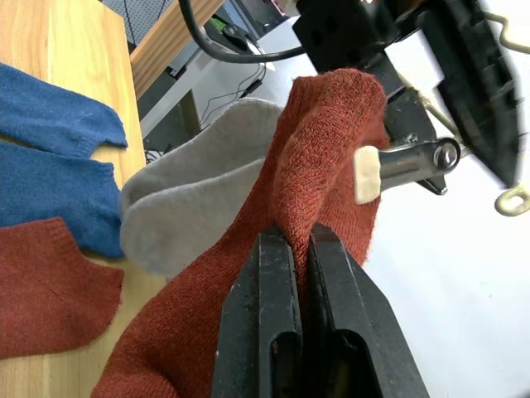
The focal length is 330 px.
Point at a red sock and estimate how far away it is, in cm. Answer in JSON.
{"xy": [60, 298], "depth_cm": 22.6}
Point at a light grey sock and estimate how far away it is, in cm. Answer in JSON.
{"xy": [183, 190], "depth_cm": 22.6}
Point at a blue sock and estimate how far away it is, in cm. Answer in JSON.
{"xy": [50, 118], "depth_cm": 28.6}
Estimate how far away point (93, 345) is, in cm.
22.5
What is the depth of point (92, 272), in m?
0.254
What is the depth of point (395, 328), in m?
0.061
